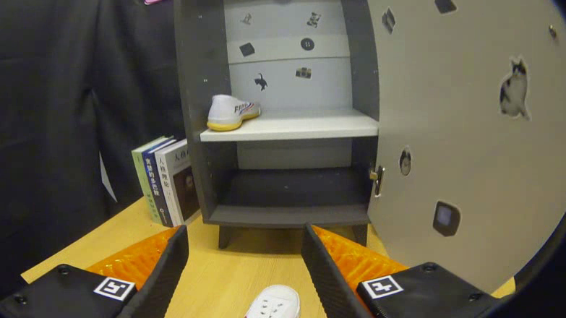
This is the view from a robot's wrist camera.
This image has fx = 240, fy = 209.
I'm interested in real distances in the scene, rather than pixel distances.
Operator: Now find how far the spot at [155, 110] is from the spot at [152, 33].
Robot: 317 mm
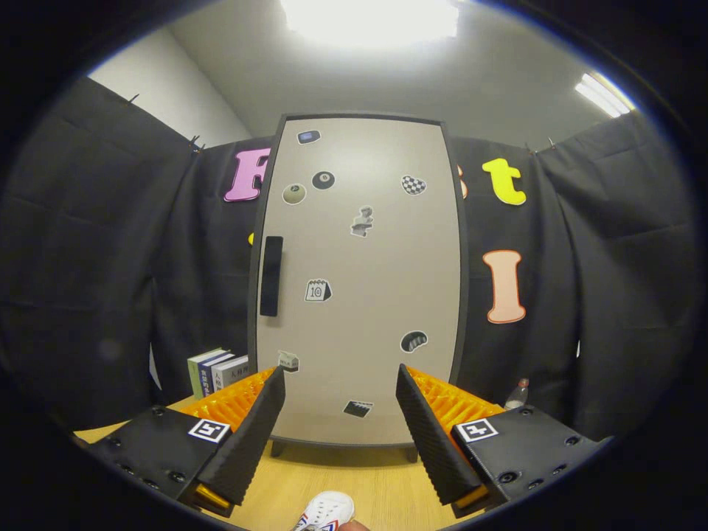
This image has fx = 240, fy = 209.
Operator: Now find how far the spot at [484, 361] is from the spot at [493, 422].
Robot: 854 mm
